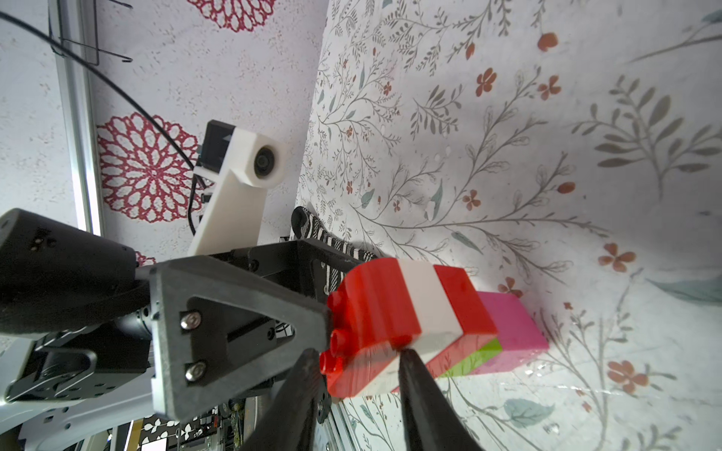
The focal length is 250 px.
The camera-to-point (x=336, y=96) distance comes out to 40.5 cm.
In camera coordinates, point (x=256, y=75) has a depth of 52.0 cm.
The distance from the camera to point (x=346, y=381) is 10.0 cm.
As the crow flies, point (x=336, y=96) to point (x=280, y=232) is 39.9 cm.
